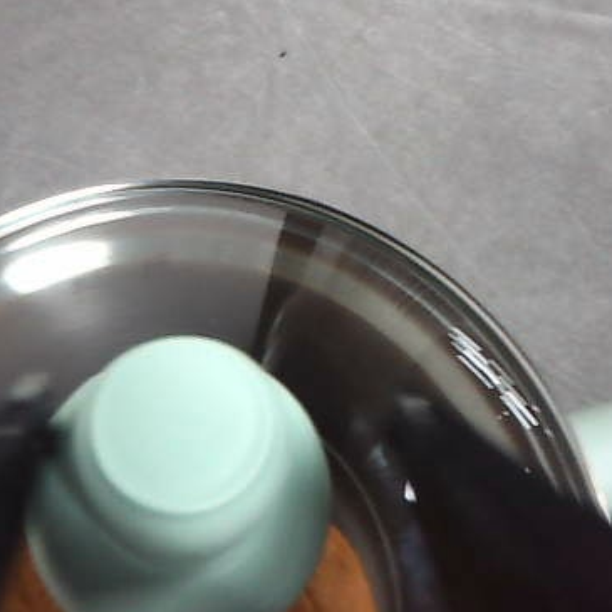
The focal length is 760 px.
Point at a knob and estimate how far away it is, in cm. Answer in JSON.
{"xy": [181, 468], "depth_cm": 10.1}
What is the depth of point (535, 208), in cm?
37.7
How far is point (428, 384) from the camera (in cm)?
16.6
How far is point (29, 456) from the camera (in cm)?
11.0
